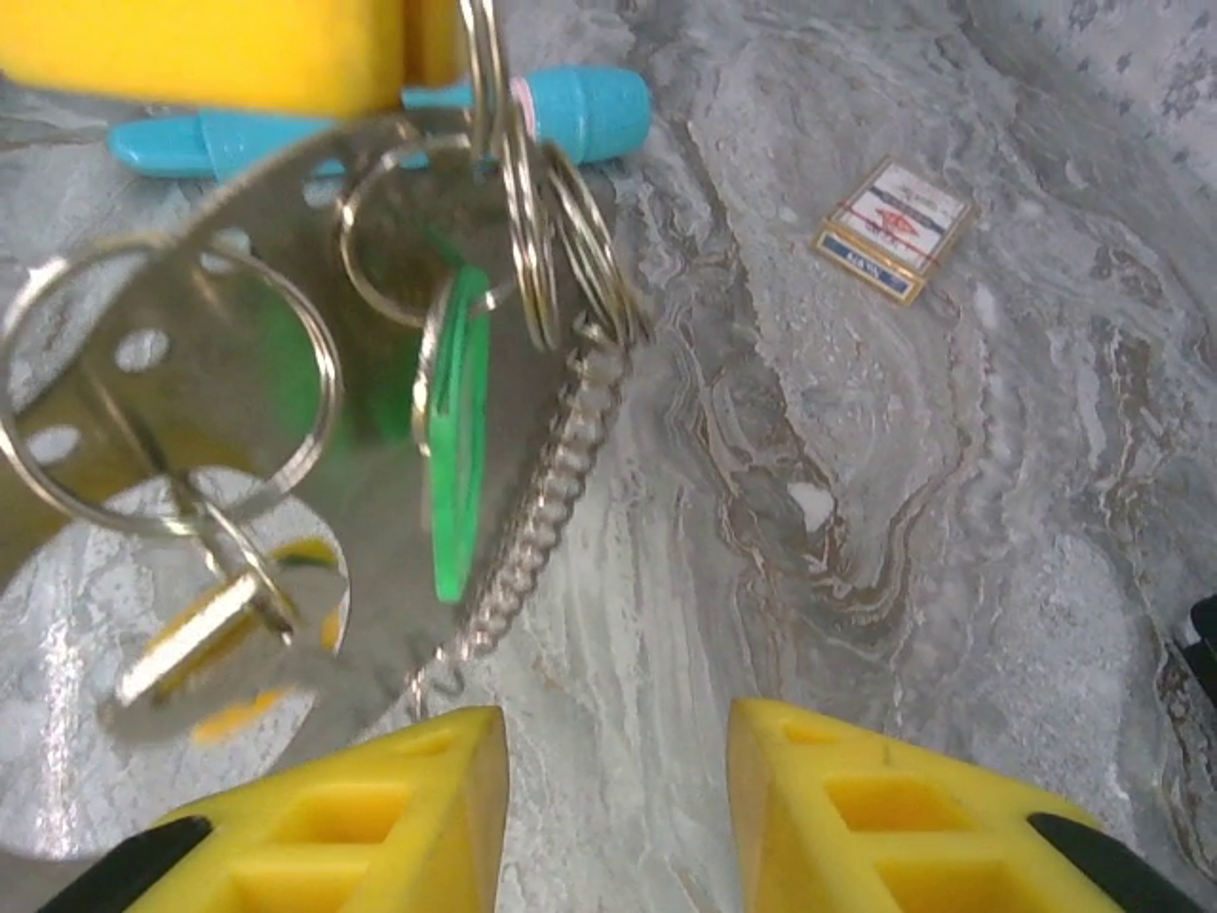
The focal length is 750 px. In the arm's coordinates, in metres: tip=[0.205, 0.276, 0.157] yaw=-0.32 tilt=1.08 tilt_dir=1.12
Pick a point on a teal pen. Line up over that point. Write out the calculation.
Teal pen: pixel (552, 105)
Spot straight below the gripper: (507, 877)
Gap right in the picture ≈ -0.005 m (measured in the arm's xy plane; from this camera angle, the point appears right of the landing spot)
Gap up in the picture ≈ 0.307 m
Picture right, in the arm's axes = (cos(yaw), sin(yaw)) = (cos(-0.32), sin(-0.32)) = (0.949, -0.315)
Picture up, in the arm's axes = (-sin(yaw), cos(yaw)) = (0.315, 0.949)
Move = gap right × picture right + gap up × picture up = -0.005 × (0.949, -0.315) + 0.307 × (0.315, 0.949) = (0.092, 0.293) m
Target = tip + move = (0.205, 0.276) + (0.092, 0.293) = (0.297, 0.569) m
Distance to move = √(0.092² + 0.293²) = 0.307 m
Lined up before the move (within 0.02 m)? 0.307 ≥ 0.02, so no
